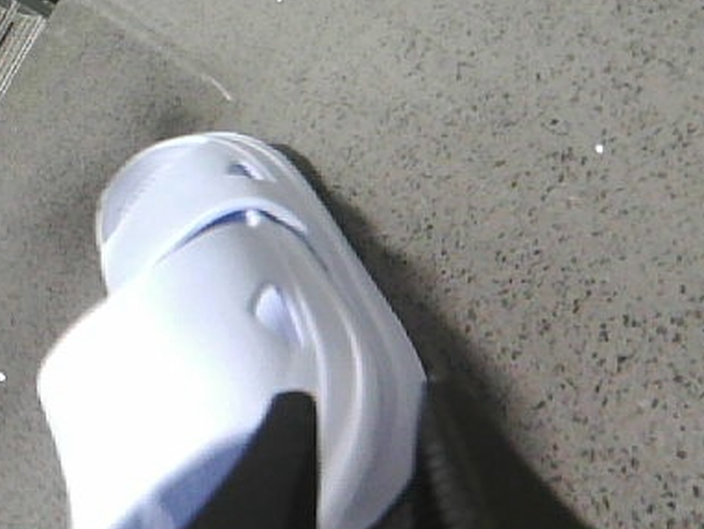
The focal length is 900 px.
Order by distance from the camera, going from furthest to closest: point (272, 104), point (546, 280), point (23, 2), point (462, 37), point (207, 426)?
1. point (23, 2)
2. point (272, 104)
3. point (462, 37)
4. point (546, 280)
5. point (207, 426)

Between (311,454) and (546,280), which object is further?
(546,280)

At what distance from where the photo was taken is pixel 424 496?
0.348 ft

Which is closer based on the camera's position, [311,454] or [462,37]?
[311,454]

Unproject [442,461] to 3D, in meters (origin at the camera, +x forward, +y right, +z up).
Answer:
(0.094, 0.009, -0.020)

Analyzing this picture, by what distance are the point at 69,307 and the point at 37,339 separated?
0.031 m

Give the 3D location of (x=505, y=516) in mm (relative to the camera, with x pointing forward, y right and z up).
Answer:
(82, 14, -22)

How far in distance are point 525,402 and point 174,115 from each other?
34.7 centimetres

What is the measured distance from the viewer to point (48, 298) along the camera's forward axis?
565 millimetres

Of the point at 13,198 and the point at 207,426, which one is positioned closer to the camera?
the point at 207,426

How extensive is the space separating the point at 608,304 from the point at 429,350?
70mm

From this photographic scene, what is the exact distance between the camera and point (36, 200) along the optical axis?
26.07 inches

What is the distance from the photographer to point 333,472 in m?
0.251

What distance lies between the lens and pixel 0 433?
1.736ft

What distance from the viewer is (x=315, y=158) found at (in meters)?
0.422

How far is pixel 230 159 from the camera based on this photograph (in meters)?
0.385

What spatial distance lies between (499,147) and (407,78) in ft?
0.256

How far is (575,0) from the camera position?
0.339 meters

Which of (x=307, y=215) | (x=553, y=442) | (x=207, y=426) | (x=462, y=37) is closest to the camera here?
(x=207, y=426)

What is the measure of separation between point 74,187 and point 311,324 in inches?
15.63

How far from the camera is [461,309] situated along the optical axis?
0.315 metres

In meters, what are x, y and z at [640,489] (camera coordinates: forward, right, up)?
(0.243, 0.076, -0.059)

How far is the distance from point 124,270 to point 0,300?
28.2cm
